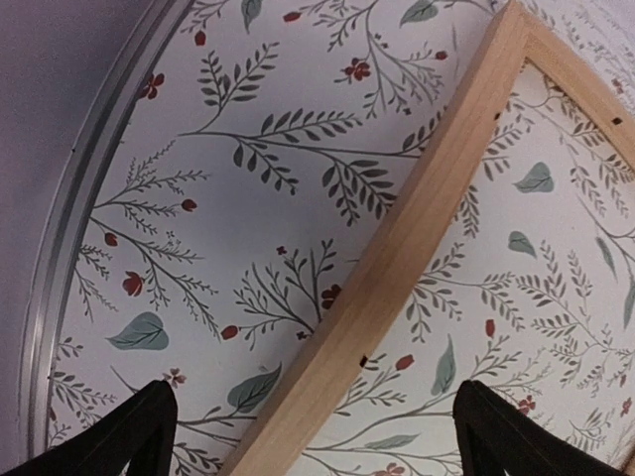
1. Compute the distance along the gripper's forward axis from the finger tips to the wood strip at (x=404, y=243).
5.5 centimeters
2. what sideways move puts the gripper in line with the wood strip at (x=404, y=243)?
right: 3.5 centimeters
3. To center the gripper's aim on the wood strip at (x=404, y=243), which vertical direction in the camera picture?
up
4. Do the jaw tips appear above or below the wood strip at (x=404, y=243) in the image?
below
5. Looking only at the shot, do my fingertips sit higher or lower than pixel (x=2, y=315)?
lower
